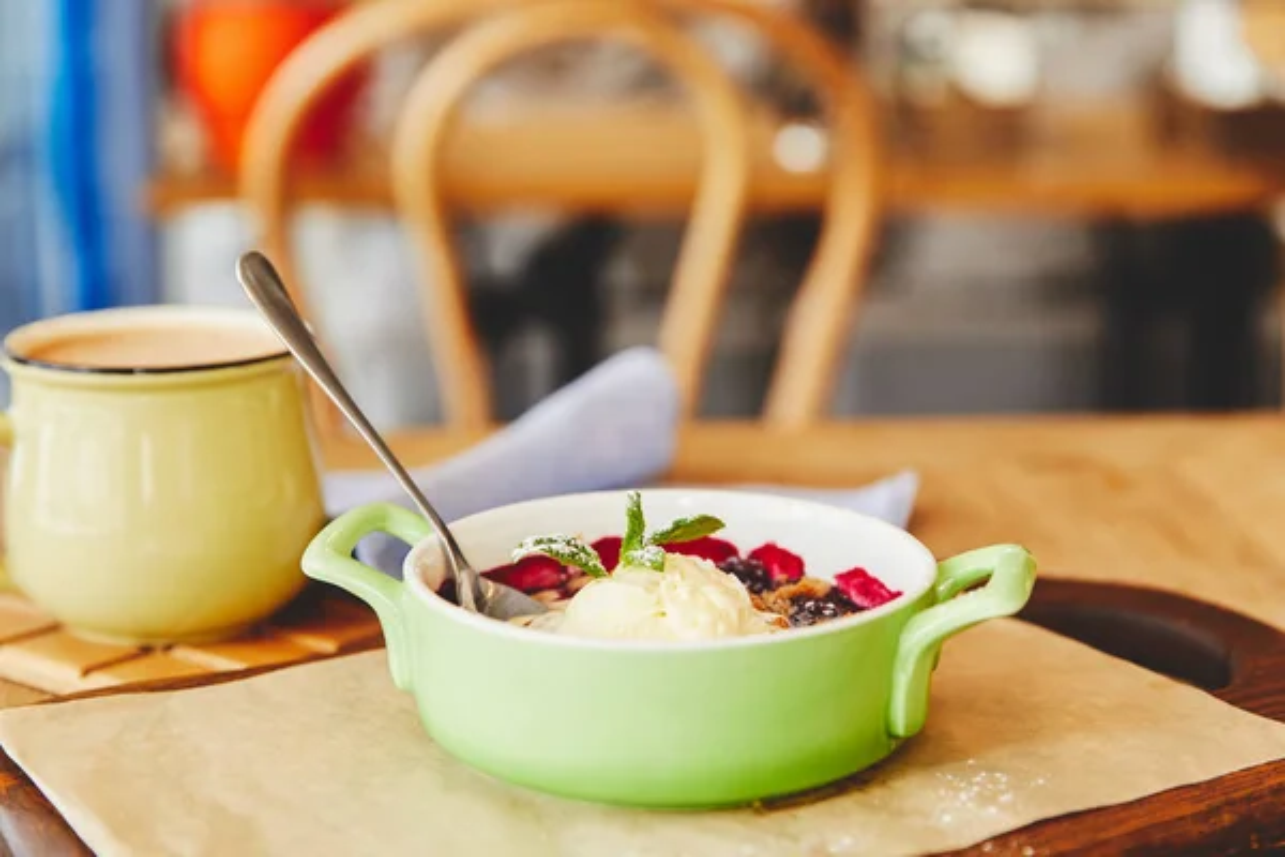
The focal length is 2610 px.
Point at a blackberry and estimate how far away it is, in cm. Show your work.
Position in the image: (821, 609)
Edges: (789, 615), (855, 605)
Size in pixels = sqrt((855 - 789)^2 + (615 - 605)^2) = 67 px
Actual size ≈ 1.8 cm
Depth = focal length * actual size / size in pixels = 2610 * 1.8 / 67 = 70.1 cm
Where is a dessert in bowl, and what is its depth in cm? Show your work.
Position in the image: (671, 643)
Edges: (305, 566), (1011, 611)
Size in pixels = sqrt((1011 - 305)^2 + (611 - 566)^2) = 707 px
Actual size ≈ 17.5 cm
Depth = focal length * actual size / size in pixels = 2610 * 17.5 / 707 = 64.6 cm
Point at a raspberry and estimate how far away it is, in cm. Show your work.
Position in the image: (530, 575)
Edges: (487, 575), (566, 573)
Size in pixels = sqrt((566 - 487)^2 + (575 - 573)^2) = 79 px
Actual size ≈ 2.2 cm
Depth = focal length * actual size / size in pixels = 2610 * 2.2 / 79 = 72.7 cm
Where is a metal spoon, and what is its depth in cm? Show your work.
Position in the image: (330, 384)
Edges: (240, 260), (506, 620)
Size in pixels = sqrt((506 - 240)^2 + (620 - 260)^2) = 448 px
Actual size ≈ 12.4 cm
Depth = focal length * actual size / size in pixels = 2610 * 12.4 / 448 = 72.2 cm
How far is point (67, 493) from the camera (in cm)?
75.7
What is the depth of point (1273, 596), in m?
0.843
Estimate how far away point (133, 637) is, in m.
0.775
